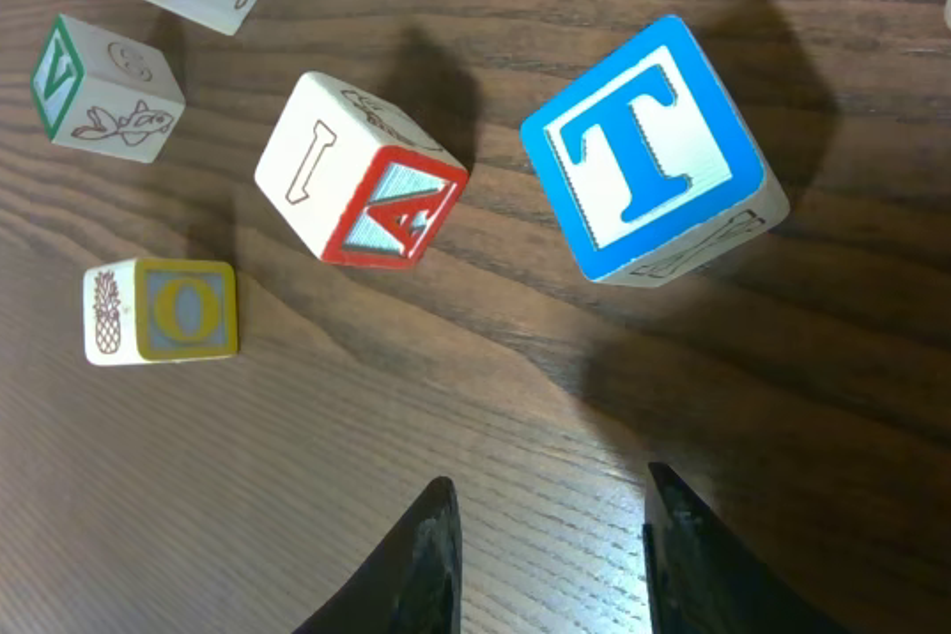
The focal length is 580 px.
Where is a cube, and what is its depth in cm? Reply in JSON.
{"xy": [659, 185], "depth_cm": 8.3}
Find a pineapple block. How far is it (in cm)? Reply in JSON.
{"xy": [160, 303], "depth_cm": 16.2}
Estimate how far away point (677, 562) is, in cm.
7.3
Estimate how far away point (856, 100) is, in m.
0.097
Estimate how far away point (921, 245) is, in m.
0.092
